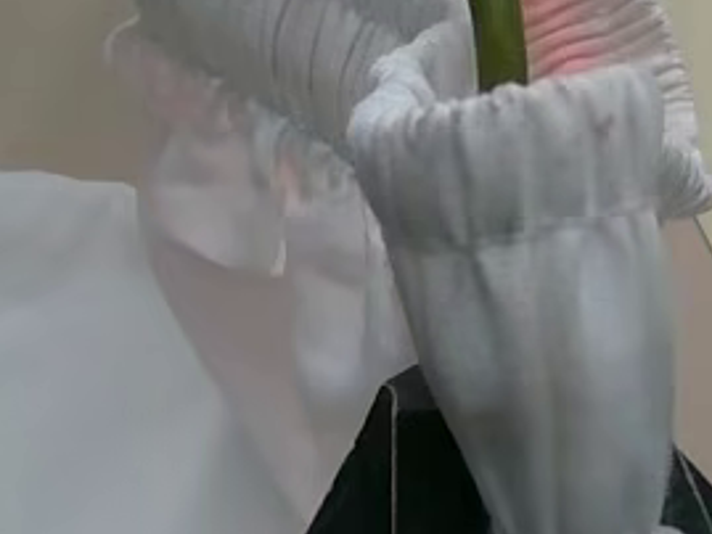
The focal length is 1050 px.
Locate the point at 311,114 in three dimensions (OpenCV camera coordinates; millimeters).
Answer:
(-4, -15, 104)

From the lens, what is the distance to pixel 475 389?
61 mm

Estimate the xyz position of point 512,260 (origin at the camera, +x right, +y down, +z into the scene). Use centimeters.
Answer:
(0.9, 0.0, 5.9)

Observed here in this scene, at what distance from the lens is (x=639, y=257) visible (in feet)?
0.197

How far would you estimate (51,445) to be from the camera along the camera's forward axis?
0.263 metres

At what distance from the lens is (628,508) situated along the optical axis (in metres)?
0.060

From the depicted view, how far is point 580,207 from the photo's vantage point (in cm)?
5.9

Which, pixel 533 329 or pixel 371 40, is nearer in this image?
pixel 533 329

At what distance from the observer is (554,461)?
6.0cm

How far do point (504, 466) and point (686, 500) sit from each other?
0.014m

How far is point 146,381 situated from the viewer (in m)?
0.277

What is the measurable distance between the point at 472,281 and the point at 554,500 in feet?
0.045

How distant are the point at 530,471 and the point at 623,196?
1.7 cm

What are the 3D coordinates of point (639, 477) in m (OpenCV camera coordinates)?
(0.017, 0.012, 0.060)

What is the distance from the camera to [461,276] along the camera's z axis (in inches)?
2.37

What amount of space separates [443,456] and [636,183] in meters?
0.022

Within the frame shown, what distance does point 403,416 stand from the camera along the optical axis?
0.237 feet
